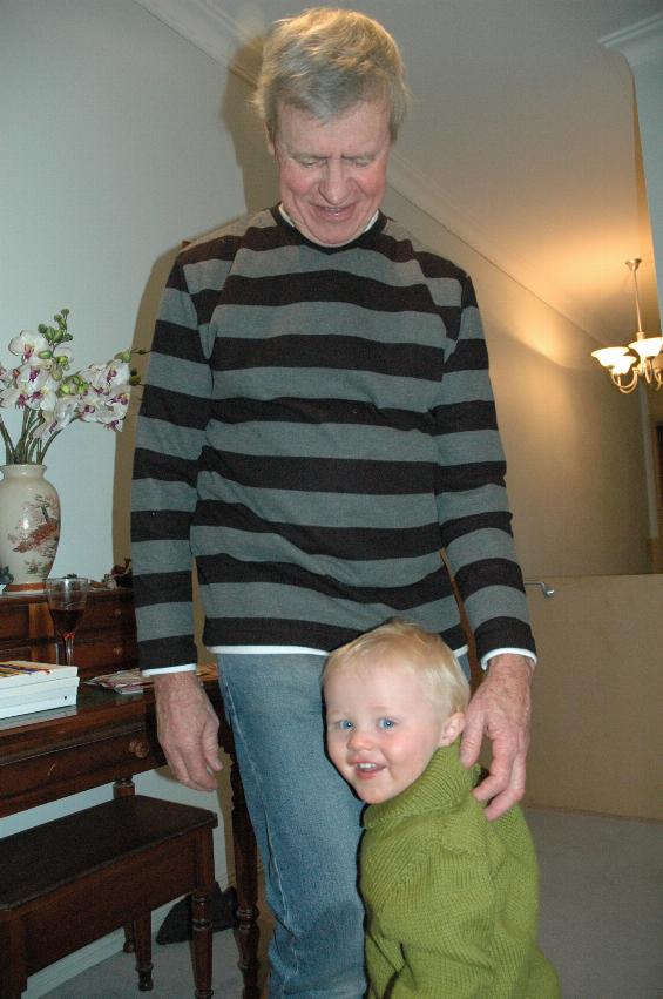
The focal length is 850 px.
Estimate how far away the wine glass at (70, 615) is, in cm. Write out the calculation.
Edges: (67, 576), (67, 665)
Physical size ≈ 17.2 cm
Apparent size = 665 − 576 = 89 px
Depth = focal length × physical size ÷ apparent size = 850 × 17.2 ÷ 89 = 164.3 cm
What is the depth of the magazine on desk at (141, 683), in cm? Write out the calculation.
Edges: (88, 685), (216, 672)
Physical size ≈ 25.0 cm
Apparent size = √((216 − 88)² + (685 − 672)²) = 129 px
Depth = focal length × physical size ÷ apparent size = 850 × 25.0 ÷ 129 = 164.7 cm
